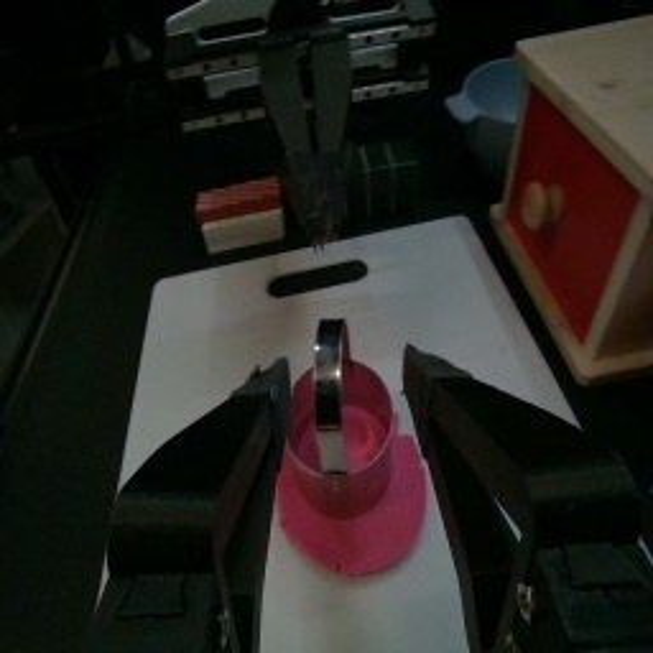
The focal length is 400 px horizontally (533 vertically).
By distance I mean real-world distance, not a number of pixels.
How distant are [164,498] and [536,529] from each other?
0.067 m

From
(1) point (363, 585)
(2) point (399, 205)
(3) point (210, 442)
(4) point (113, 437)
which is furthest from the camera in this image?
(2) point (399, 205)

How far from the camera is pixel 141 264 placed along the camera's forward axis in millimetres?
416

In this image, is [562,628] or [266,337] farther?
[266,337]

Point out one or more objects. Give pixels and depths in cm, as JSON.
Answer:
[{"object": "metal cutter", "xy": [332, 409], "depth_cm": 17.5}, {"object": "flat pink dough", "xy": [353, 547], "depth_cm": 20.9}]

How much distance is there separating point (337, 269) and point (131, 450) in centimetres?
20.1

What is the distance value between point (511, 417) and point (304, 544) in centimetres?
15.2

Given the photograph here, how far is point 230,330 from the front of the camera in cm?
33.6

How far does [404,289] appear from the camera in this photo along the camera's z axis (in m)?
0.338

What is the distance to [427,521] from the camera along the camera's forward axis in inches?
8.70

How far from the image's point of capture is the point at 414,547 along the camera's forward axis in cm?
21.3

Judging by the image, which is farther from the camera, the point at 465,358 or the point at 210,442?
the point at 465,358

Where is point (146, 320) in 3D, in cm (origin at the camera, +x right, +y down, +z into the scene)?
(-16.0, -0.5, 35.9)

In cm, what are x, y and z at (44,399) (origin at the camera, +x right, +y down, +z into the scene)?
(-22.3, 4.3, 31.6)

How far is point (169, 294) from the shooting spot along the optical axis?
37.6 cm

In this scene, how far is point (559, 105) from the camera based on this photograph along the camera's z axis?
0.838 ft

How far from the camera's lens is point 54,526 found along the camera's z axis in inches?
9.80

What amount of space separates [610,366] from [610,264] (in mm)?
52
